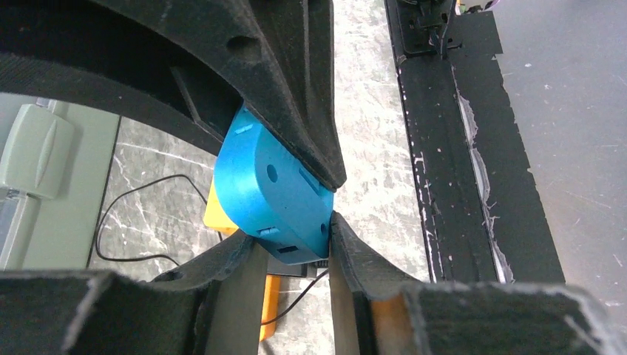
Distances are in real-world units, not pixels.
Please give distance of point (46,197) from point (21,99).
Somewhere around 0.107m.
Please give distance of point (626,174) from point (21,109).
Somewhere around 0.607m.
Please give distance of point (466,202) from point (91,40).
Somewhere around 0.341m.
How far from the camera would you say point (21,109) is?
It's roughly 0.319m from the lens.
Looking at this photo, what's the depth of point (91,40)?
Depth: 0.079m.
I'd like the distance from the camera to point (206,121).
Maybe 0.107m.
